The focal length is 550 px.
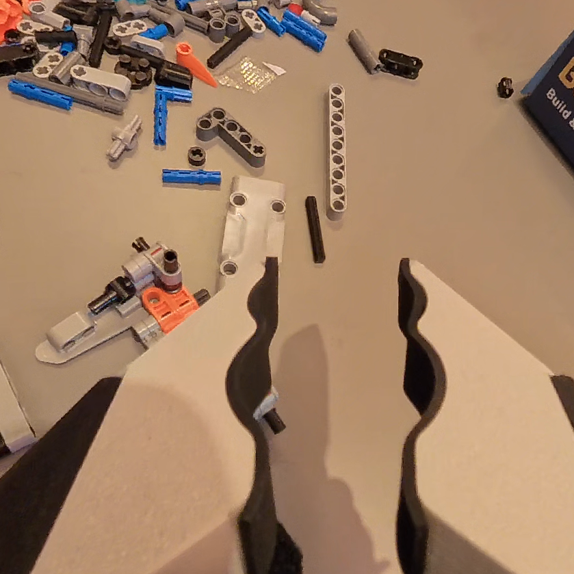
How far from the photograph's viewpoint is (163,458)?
7.9 centimetres

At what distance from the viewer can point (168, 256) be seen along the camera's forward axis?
0.19 meters

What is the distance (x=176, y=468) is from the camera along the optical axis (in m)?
0.08

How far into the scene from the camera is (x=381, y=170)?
261 millimetres

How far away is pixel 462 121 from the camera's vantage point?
28.3cm

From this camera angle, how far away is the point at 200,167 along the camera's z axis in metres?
0.25

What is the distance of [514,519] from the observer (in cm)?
6.6

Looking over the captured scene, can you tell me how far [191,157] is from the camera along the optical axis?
0.798ft

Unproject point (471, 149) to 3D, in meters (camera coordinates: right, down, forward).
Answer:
(0.095, -0.069, 0.276)

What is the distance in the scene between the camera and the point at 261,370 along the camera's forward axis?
110mm
